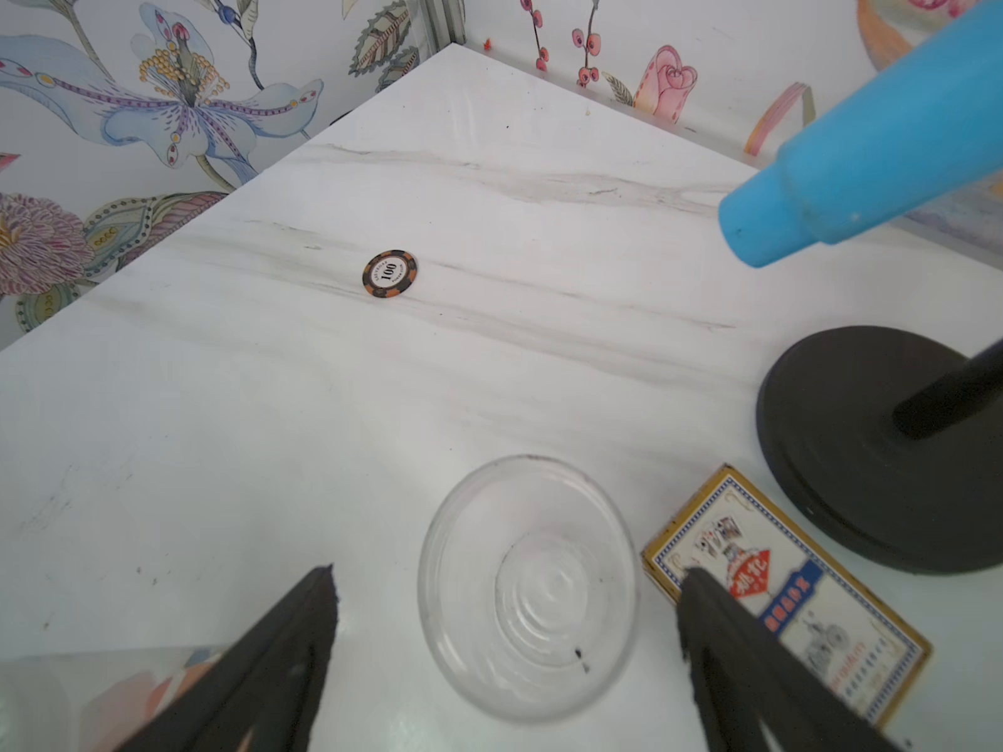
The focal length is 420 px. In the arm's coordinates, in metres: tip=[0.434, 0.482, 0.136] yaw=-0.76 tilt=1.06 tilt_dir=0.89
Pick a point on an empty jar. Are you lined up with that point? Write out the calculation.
Empty jar: pixel (527, 587)
Going straight down, the gripper lands at: (541, 630)
Gap right in the image ~ -0.006 m
Gap up in the image ~ 0.016 m
Image right, in the arm's axes = (cos(yaw), sin(yaw)) = (cos(-0.76), sin(-0.76)) = (0.725, -0.689)
Image up, in the arm's axes = (-sin(yaw), cos(yaw)) = (0.689, 0.725)
Move = gap right * image right + gap up * image up = -0.006 * (0.725, -0.689) + 0.016 * (0.689, 0.725) = (0.007, 0.016) m
New position = tip + move = (0.434, 0.482) + (0.007, 0.016) = (0.441, 0.498) m
Length of the move = sqrt(0.007**2 + 0.016**2) = 0.017 m
Lined up (within 0.02 m)? 0.017 < 0.02, so yes
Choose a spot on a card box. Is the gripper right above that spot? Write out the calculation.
Card box: pixel (784, 606)
Going straight down, the gripper lands at: (541, 630)
Gap right in the image ~ 0.098 m
Gap up in the image ~ 0.007 m
Image right, in the arm's axes = (cos(yaw), sin(yaw)) = (cos(-0.76), sin(-0.76)) = (0.725, -0.689)
Image up, in the arm's axes = (-sin(yaw), cos(yaw)) = (0.689, 0.725)
Move = gap right * image right + gap up * image up = 0.098 * (0.725, -0.689) + 0.007 * (0.689, 0.725) = (0.076, -0.062) m
New position = tip + move = (0.434, 0.482) + (0.076, -0.062) = (0.510, 0.420) m
Length of the move = sqrt(0.076**2 + (-0.062)**2) = 0.098 m
Lined up (within 0.02 m)? 0.098 >= 0.02, so no
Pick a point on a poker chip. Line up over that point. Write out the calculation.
Poker chip: pixel (388, 274)
Going straight down, the gripper lands at: (541, 630)
Gap right in the image ~ -0.104 m
Gap up in the image ~ 0.208 m
Image right, in the arm's axes = (cos(yaw), sin(yaw)) = (cos(-0.76), sin(-0.76)) = (0.725, -0.689)
Image up, in the arm's axes = (-sin(yaw), cos(yaw)) = (0.689, 0.725)
Move = gap right * image right + gap up * image up = -0.104 * (0.725, -0.689) + 0.208 * (0.689, 0.725) = (0.068, 0.222) m
New position = tip + move = (0.434, 0.482) + (0.068, 0.222) = (0.502, 0.704) m
Length of the move = sqrt(0.068**2 + 0.222**2) = 0.232 m
Lined up to begin with (within 0.02 m)? 0.232 >= 0.02, so no
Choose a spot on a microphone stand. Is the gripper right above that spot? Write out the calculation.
Microphone stand: pixel (896, 456)
Going straight down, the gripper lands at: (541, 630)
Gap right in the image ~ 0.161 m
Gap up in the image ~ 0.061 m
Image right, in the arm's axes = (cos(yaw), sin(yaw)) = (cos(-0.76), sin(-0.76)) = (0.725, -0.689)
Image up, in the arm's axes = (-sin(yaw), cos(yaw)) = (0.689, 0.725)
Move = gap right * image right + gap up * image up = 0.161 * (0.725, -0.689) + 0.061 * (0.689, 0.725) = (0.159, -0.067) m
New position = tip + move = (0.434, 0.482) + (0.159, -0.067) = (0.593, 0.415) m
Length of the move = sqrt(0.159**2 + (-0.067)**2) = 0.173 m
Lined up (within 0.02 m)? 0.173 >= 0.02, so no
